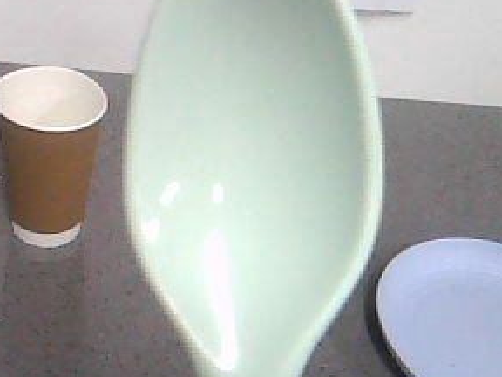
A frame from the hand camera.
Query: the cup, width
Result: For the cup, the width is 69 millimetres.
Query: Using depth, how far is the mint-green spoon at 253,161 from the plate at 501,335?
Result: Measured point to point, the mint-green spoon at 253,161 and the plate at 501,335 are 641 millimetres apart.
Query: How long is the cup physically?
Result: Tip to tip, the cup measures about 148 millimetres.
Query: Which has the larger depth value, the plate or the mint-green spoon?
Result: Between the plate and the mint-green spoon, the object deeper in the scene is the plate.
